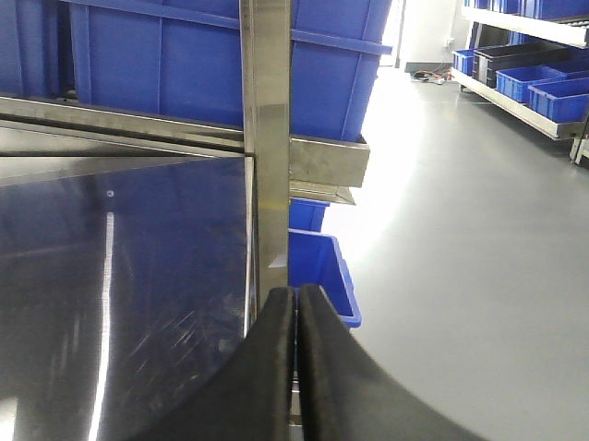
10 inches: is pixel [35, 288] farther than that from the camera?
Yes

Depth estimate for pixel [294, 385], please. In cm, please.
13.1 centimetres

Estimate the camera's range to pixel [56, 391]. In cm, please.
27.7 centimetres

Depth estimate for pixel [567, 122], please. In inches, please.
110.2 inches

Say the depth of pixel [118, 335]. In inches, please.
12.7 inches

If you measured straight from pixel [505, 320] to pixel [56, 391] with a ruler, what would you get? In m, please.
1.547 metres

